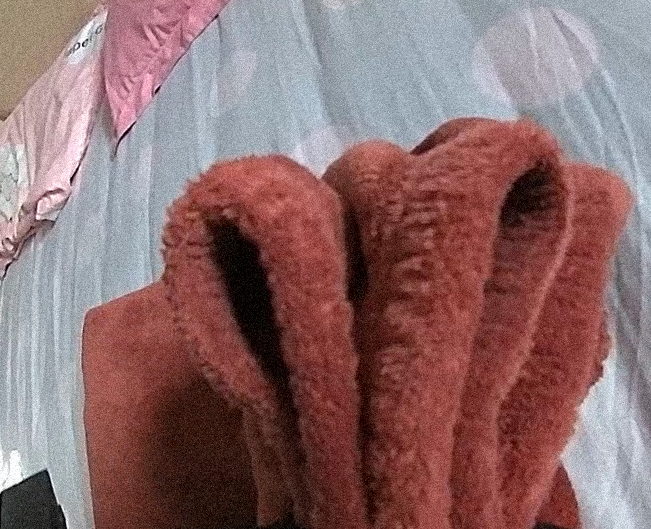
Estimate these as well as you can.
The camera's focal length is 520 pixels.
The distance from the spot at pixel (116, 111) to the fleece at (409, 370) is 66 centimeters.
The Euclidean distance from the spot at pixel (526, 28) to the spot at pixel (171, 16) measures 45 centimeters.
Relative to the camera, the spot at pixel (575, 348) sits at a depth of 8 centimeters.
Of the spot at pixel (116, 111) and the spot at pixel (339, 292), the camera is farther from the spot at pixel (116, 111).
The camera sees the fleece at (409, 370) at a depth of 7 centimeters.
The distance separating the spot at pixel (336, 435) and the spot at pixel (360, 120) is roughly 28 centimeters.
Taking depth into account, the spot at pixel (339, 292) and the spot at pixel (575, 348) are 5 centimeters apart.
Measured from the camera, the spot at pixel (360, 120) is 32 centimeters away.
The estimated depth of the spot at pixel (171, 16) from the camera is 55 centimeters.
